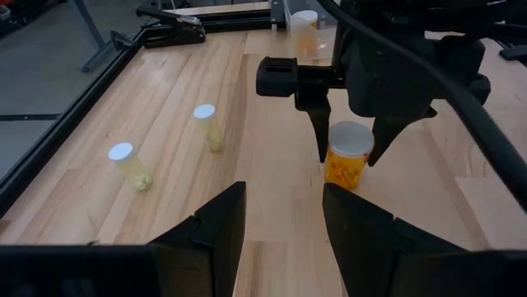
Q: In a horizontally flipped copy of this photo, is the round white cap located at <206, 110> to the right or left of the bottle located at <121, 153>?
A: Left
Q: Knock the round white cap located at <206, 110> into the bottle located at <121, 153>: which way does the bottle located at <121, 153> go on camera, right or left?
A: Left
